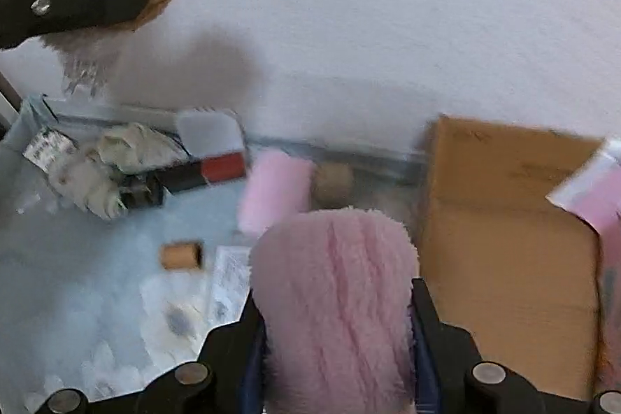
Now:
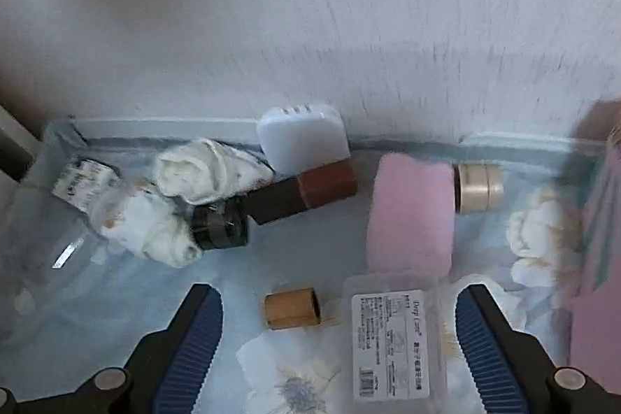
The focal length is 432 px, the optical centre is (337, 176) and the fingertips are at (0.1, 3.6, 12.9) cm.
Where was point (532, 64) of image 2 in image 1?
[374, 89]
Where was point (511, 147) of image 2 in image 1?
[363, 153]
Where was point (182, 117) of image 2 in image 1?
[124, 106]
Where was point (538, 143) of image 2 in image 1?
[385, 152]
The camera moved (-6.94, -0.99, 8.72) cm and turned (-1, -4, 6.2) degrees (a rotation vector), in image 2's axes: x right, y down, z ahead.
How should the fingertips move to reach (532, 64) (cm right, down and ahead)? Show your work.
Match in image 1: (374, 89)
Lens distortion: too large to triangulate
Depth: about 20.0 cm
Right of the camera: about 10.0 cm
Down from the camera: about -5.7 cm
Offset = (right, down, depth) - fingertips = (10.0, -5.7, 20.0) - (0.1, 3.6, 12.9) = (9.9, -9.3, 7.1) cm
Would the fingertips close on that exact spot? no
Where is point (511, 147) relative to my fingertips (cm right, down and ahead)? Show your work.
Match in image 1: (363, 153)
Lens distortion: too large to triangulate
Depth: about 26.2 cm
Right of the camera: about 11.2 cm
Down from the camera: about -1.9 cm
Offset = (right, down, depth) - fingertips = (11.2, -1.9, 26.2) - (0.1, 3.6, 12.9) = (11.1, -5.5, 13.3) cm
Would the fingertips close on that exact spot? no
